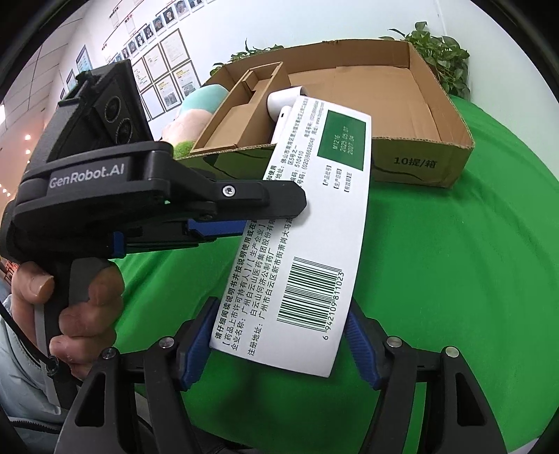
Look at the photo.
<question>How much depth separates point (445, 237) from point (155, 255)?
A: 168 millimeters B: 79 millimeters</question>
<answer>B</answer>
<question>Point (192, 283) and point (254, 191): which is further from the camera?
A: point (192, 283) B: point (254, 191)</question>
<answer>A</answer>
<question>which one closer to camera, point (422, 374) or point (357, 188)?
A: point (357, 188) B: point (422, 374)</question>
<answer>B</answer>
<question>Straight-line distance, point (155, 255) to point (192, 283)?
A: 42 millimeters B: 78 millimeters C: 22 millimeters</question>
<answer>B</answer>
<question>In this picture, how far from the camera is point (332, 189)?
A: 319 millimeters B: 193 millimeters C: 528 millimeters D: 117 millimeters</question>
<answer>D</answer>
